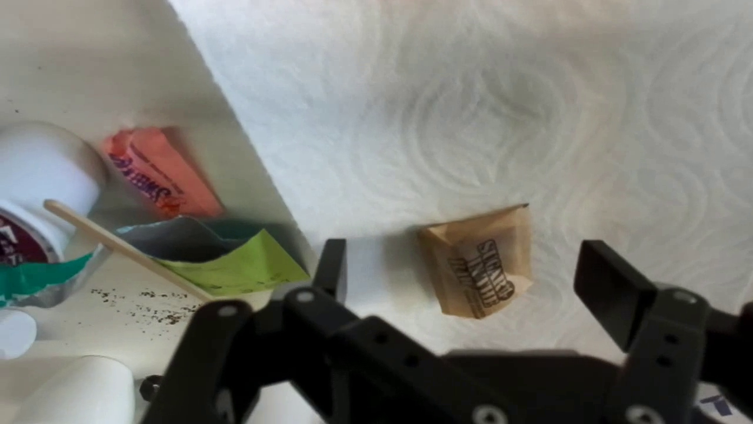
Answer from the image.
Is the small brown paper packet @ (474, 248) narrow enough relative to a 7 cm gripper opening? Yes.
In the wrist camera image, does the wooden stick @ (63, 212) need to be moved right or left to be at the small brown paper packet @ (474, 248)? Right.
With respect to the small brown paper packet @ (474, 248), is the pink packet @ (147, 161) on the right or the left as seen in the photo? Left.
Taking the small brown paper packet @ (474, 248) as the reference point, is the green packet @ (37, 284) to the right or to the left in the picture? Left.
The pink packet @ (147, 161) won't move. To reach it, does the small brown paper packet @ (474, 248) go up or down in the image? Up.
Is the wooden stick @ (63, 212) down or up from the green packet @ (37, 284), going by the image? Up.
